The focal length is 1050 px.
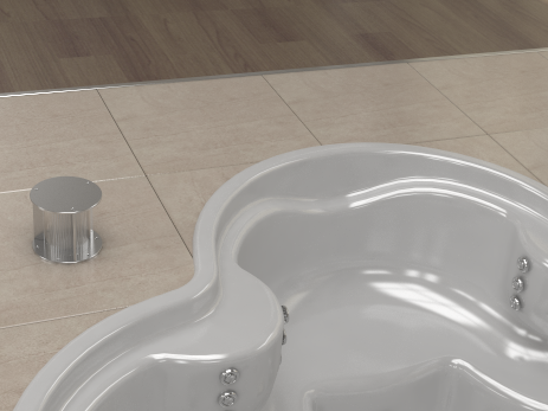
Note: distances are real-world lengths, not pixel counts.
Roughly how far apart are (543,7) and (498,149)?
1225 millimetres

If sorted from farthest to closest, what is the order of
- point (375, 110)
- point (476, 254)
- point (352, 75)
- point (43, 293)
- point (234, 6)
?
point (234, 6)
point (352, 75)
point (375, 110)
point (476, 254)
point (43, 293)

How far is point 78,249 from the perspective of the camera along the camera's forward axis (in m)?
2.29

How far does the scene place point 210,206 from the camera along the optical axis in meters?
2.48

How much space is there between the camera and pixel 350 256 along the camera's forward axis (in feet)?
9.50

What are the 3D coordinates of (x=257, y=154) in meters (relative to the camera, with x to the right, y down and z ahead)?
(-0.04, -0.13, 2.75)

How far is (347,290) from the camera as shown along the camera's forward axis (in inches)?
114

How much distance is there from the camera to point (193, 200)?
2.53 metres

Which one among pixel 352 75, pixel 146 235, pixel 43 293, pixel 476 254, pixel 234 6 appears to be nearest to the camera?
pixel 43 293

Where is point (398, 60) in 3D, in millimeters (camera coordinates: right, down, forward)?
(397, -460, 3349)

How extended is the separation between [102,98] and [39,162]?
1.29 feet

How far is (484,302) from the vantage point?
2836 mm

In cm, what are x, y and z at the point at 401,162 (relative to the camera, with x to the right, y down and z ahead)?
(34, -11, 282)

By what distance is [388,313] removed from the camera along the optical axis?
9.40ft

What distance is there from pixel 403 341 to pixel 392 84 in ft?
2.78

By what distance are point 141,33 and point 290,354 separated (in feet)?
4.03

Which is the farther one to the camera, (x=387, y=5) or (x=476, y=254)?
(x=387, y=5)

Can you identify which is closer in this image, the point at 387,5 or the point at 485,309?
the point at 485,309

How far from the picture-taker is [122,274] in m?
2.26

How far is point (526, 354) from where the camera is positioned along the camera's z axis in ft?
8.93

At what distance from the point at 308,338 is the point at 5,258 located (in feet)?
2.79

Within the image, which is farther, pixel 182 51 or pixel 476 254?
pixel 182 51

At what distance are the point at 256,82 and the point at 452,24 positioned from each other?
913 millimetres
